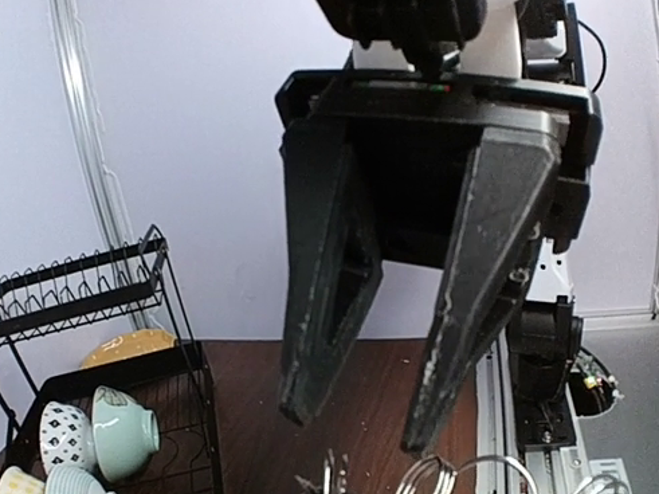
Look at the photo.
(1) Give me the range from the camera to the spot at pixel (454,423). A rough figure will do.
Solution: 50 cm from the camera.
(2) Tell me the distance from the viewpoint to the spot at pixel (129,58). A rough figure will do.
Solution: 74 cm from the camera.
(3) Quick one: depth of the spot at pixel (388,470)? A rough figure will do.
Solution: Looks like 45 cm.
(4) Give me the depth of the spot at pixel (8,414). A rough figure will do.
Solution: 46 cm or so.
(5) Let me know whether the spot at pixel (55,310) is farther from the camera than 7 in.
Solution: Yes.
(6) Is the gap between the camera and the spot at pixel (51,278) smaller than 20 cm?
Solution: No.
